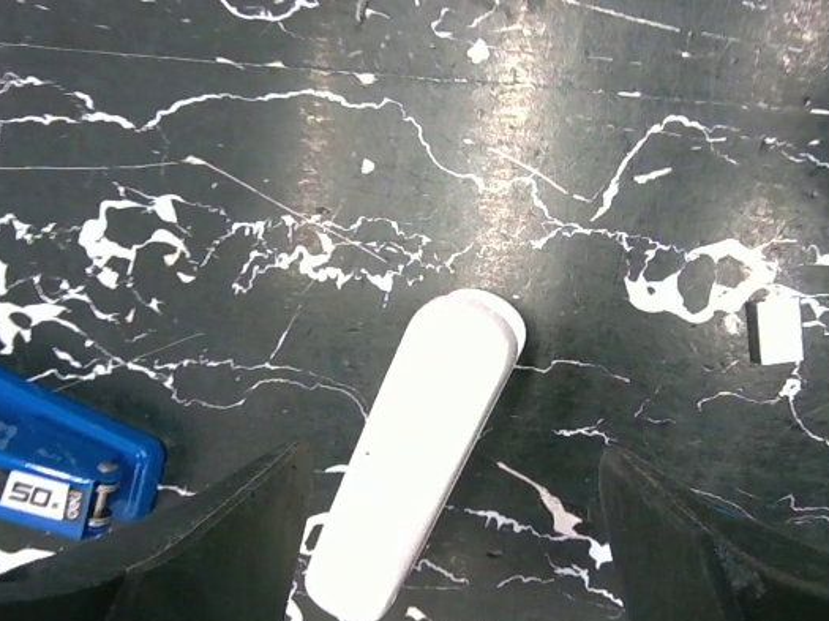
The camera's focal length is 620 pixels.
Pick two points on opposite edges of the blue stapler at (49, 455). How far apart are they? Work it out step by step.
True size: about 4.8 cm
Opposite edges: (20, 524), (73, 402)
Size in the image = sqrt((73 - 20)^2 + (524 - 402)^2) = 133 px
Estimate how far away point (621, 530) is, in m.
0.130
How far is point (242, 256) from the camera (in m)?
0.211
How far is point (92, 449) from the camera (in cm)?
21.5
